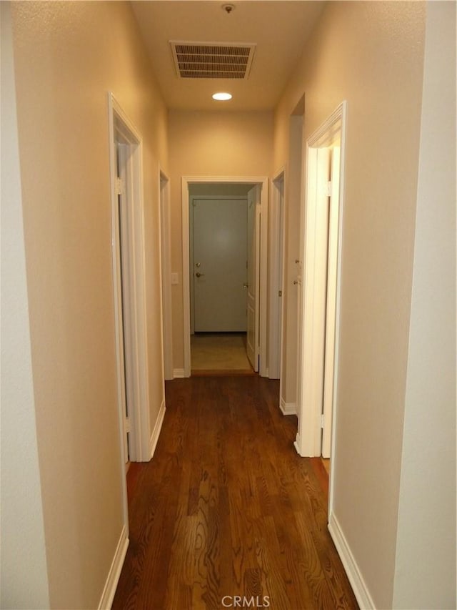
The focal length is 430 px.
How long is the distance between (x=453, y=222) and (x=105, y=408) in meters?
1.41

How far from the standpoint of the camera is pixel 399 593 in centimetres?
138

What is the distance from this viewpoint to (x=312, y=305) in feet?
8.89

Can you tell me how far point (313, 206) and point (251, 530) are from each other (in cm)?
185

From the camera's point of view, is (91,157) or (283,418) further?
(283,418)

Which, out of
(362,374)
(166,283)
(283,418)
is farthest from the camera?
(166,283)

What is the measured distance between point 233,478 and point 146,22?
273 centimetres

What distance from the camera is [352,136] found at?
1.80 meters

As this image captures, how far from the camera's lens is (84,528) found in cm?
143

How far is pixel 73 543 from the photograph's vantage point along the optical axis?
1.32m

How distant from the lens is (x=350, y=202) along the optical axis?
1.85m

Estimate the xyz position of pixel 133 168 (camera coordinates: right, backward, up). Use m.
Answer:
(-0.55, -2.47, 0.79)

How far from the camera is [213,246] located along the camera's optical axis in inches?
256

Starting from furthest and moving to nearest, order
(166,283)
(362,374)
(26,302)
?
(166,283)
(362,374)
(26,302)

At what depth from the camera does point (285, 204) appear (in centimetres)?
341

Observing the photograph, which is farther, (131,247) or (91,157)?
(131,247)

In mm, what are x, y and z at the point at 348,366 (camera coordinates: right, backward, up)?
(526, -1875, -270)

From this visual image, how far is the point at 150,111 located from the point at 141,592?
283 centimetres

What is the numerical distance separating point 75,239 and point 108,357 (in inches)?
23.1

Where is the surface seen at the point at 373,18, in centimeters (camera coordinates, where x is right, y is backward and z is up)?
(53, -155, 104)

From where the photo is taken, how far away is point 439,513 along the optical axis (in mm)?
1361

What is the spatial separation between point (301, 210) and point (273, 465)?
66.1 inches

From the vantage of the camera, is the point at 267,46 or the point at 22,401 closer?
the point at 22,401
